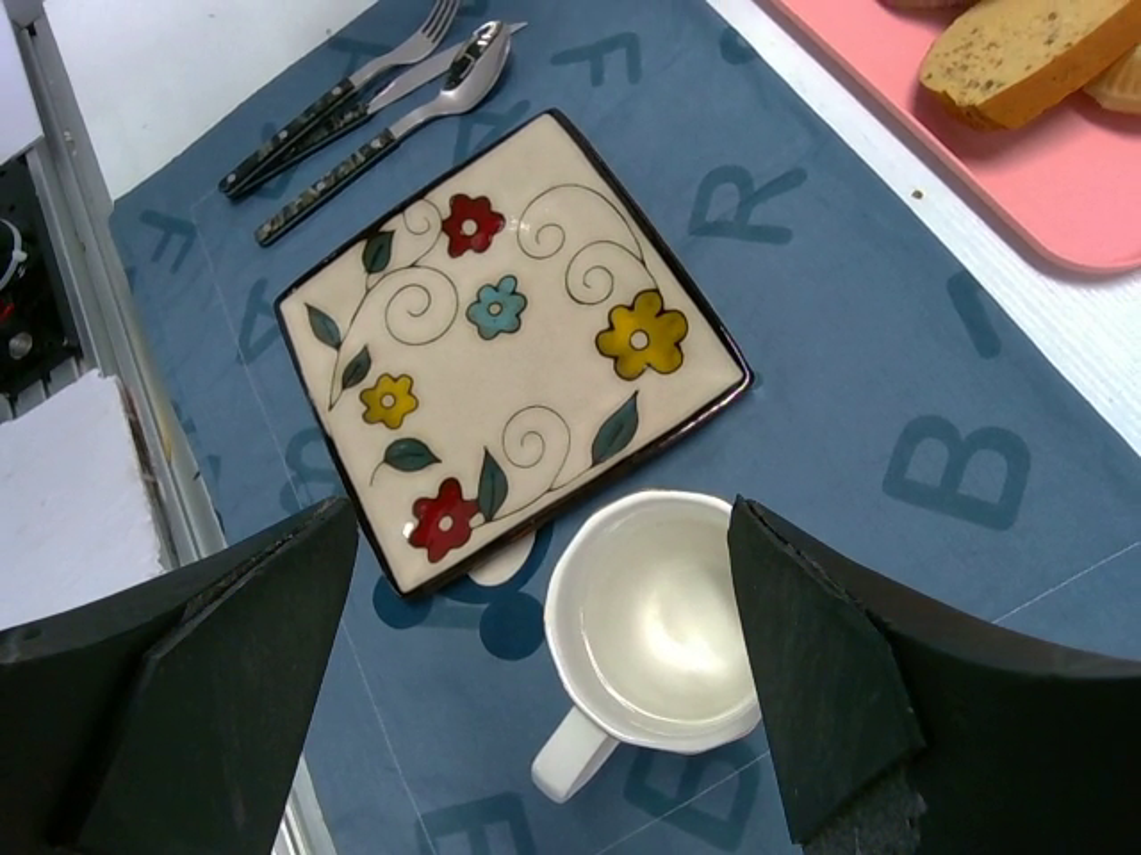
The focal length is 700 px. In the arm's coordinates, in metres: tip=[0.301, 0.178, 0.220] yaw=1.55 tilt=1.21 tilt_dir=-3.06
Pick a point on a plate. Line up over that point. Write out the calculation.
Plate: at (508, 342)
Going straight down, the gripper lands at: (627, 575)
Offset right in the picture ~ -0.078 m
Offset up in the picture ~ 0.137 m
Picture right, in the arm's axes = (cos(yaw), sin(yaw)) = (cos(1.55), sin(1.55)) = (0.021, 1.000)
Picture up, in the arm's axes = (-sin(yaw), cos(yaw)) = (-1.000, 0.021)
Move = offset right * picture right + offset up * picture up = -0.078 * (0.021, 1.000) + 0.137 * (-1.000, 0.021) = (-0.139, -0.075) m
New position = tip + move = (0.301, 0.178) + (-0.139, -0.075) = (0.162, 0.103) m
Length of the move = sqrt((-0.139)**2 + (-0.075)**2) = 0.158 m
Already lined up (within 0.02 m)? 0.158 >= 0.02, so no
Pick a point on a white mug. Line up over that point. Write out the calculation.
White mug: at (639, 615)
Going straight down, the gripper lands at: (627, 575)
Offset right in the picture ~ 0.002 m
Offset up in the picture ~ -0.013 m
Picture right, in the arm's axes = (cos(yaw), sin(yaw)) = (cos(1.55), sin(1.55)) = (0.021, 1.000)
Picture up, in the arm's axes = (-sin(yaw), cos(yaw)) = (-1.000, 0.021)
Move = offset right * picture right + offset up * picture up = 0.002 * (0.021, 1.000) + (-0.013) * (-1.000, 0.021) = (0.013, 0.002) m
New position = tip + move = (0.301, 0.178) + (0.013, 0.002) = (0.314, 0.180) m
Length of the move = sqrt(0.013**2 + 0.002**2) = 0.013 m
Already lined up (within 0.02 m)? 0.013 < 0.02, so yes
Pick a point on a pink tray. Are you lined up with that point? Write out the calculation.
Pink tray: at (1059, 177)
Going straight down, the gripper lands at: (627, 575)
Offset right in the picture ~ 0.203 m
Offset up in the picture ~ 0.197 m
Picture right, in the arm's axes = (cos(yaw), sin(yaw)) = (cos(1.55), sin(1.55)) = (0.021, 1.000)
Picture up, in the arm's axes = (-sin(yaw), cos(yaw)) = (-1.000, 0.021)
Move = offset right * picture right + offset up * picture up = 0.203 * (0.021, 1.000) + 0.197 * (-1.000, 0.021) = (-0.193, 0.207) m
New position = tip + move = (0.301, 0.178) + (-0.193, 0.207) = (0.108, 0.385) m
Length of the move = sqrt((-0.193)**2 + 0.207**2) = 0.283 m
Lined up (within 0.02 m)? 0.283 >= 0.02, so no
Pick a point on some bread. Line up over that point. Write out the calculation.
Bread: at (1011, 57)
Going straight down, the gripper lands at: (627, 575)
Offset right in the picture ~ 0.175 m
Offset up in the picture ~ 0.236 m
Picture right, in the arm's axes = (cos(yaw), sin(yaw)) = (cos(1.55), sin(1.55)) = (0.021, 1.000)
Picture up, in the arm's axes = (-sin(yaw), cos(yaw)) = (-1.000, 0.021)
Move = offset right * picture right + offset up * picture up = 0.175 * (0.021, 1.000) + 0.236 * (-1.000, 0.021) = (-0.232, 0.180) m
New position = tip + move = (0.301, 0.178) + (-0.232, 0.180) = (0.069, 0.358) m
Length of the move = sqrt((-0.232)**2 + 0.180**2) = 0.294 m
Already lined up (within 0.02 m)? 0.294 >= 0.02, so no
